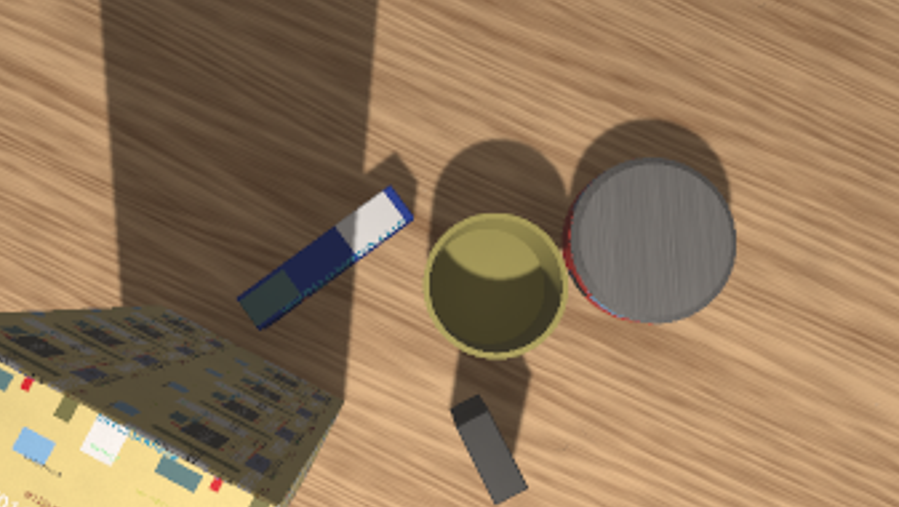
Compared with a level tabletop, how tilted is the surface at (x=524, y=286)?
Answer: 0°
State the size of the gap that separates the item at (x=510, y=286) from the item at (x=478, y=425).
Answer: 22 millimetres
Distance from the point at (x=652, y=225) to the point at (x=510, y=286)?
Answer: 80 millimetres
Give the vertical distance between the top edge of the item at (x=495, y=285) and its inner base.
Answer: 47 millimetres
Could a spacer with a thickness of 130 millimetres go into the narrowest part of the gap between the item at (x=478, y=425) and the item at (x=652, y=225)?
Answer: No
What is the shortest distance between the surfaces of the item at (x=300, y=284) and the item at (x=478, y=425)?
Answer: 92 millimetres
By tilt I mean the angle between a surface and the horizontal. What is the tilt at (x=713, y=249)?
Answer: 0°
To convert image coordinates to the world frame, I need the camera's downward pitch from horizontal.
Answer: 87°
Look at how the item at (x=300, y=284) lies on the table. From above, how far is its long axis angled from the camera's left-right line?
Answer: 37°
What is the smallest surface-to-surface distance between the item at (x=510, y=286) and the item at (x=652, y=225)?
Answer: 9 millimetres
